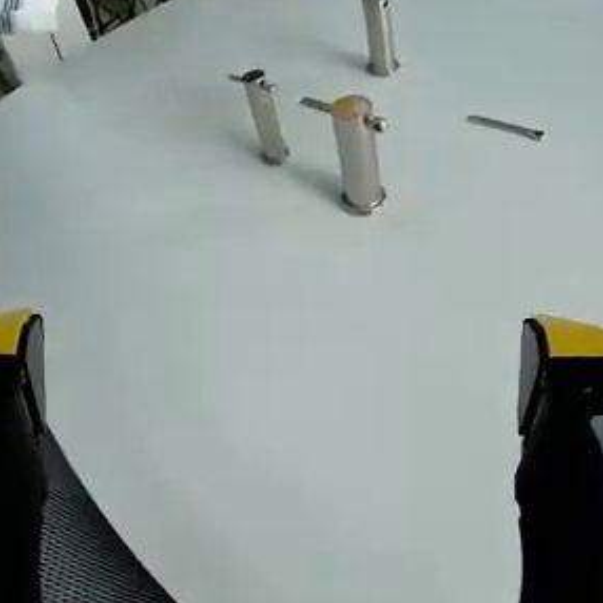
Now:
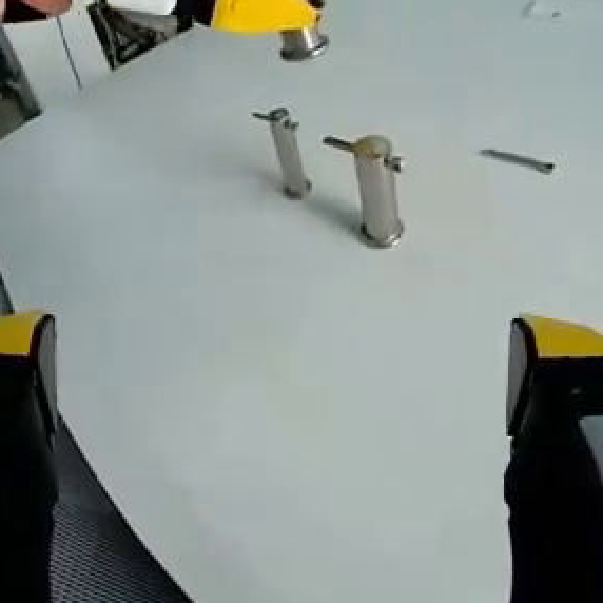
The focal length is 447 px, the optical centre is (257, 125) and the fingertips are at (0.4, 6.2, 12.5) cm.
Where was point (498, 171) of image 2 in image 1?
[486, 137]
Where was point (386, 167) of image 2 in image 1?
[367, 128]
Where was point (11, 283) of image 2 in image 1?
out of view
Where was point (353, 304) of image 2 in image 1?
[333, 274]
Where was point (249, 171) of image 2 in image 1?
[227, 136]
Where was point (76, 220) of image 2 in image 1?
[55, 190]
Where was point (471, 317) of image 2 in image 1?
[457, 289]
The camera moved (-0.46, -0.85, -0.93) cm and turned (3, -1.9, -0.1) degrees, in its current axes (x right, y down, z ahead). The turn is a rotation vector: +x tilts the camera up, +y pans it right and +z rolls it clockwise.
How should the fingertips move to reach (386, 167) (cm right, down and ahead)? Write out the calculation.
Match in image 1: (367, 128)
Lens distortion: too large to triangulate
Estimated depth ≈ 21.3 cm
Right of the camera ≈ 6.4 cm
Down from the camera ≈ 2.1 cm
Offset = (right, down, depth) − fingertips = (6.4, 2.1, 21.3) − (0.4, 6.2, 12.5) = (6.0, -4.1, 8.8) cm
Between the fingers? no
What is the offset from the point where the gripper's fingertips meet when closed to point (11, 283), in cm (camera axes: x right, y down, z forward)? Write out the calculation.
Match in image 1: out of view, so can't triangulate
Estimated depth ≈ 28.7 cm
Right of the camera ≈ -18.7 cm
Down from the camera ≈ 12.0 cm
Offset = (right, down, depth) − fingertips = (-18.7, 12.0, 28.7) − (0.4, 6.2, 12.5) = (-19.1, 5.8, 16.2) cm
Between the fingers? no
